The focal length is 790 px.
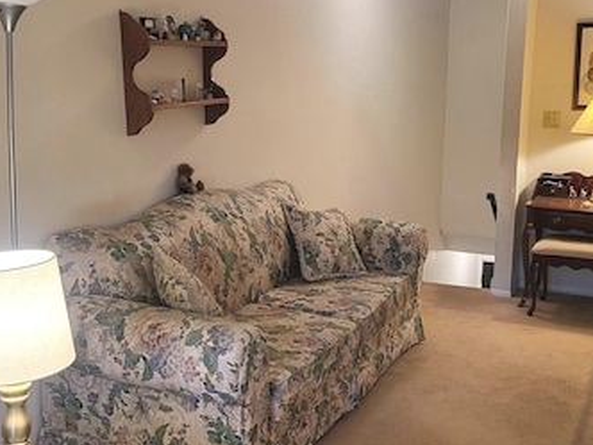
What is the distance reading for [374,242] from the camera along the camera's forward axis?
419 centimetres

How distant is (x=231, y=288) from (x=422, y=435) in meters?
1.04

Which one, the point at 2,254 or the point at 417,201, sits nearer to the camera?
the point at 2,254

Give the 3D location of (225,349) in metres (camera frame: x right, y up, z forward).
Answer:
(-0.22, -0.40, 2.46)

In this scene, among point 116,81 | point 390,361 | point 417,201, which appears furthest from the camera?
point 417,201

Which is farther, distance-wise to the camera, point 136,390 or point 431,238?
point 431,238

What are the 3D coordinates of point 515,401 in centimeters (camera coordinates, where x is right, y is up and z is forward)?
(102, -83, 360)

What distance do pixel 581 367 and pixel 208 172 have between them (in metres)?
2.16

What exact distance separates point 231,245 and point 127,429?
1.08 meters

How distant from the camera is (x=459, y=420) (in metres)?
3.39

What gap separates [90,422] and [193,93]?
1.62 m

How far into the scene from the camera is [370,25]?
5427 mm

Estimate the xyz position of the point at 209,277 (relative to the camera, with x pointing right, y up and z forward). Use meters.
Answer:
(-0.37, -0.24, 3.36)

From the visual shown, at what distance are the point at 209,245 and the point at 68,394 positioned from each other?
0.90 m

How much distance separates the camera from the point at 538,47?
210 inches

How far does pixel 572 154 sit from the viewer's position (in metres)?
5.32

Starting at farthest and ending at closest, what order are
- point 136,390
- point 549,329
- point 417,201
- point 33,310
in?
point 417,201 → point 549,329 → point 136,390 → point 33,310

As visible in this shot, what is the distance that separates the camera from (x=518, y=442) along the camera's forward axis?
3.18m

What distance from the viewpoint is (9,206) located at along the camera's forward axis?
2743mm

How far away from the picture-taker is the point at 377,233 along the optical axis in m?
4.20

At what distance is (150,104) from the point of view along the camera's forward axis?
3317 millimetres

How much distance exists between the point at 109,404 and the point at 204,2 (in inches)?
75.8

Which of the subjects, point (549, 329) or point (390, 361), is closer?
point (390, 361)
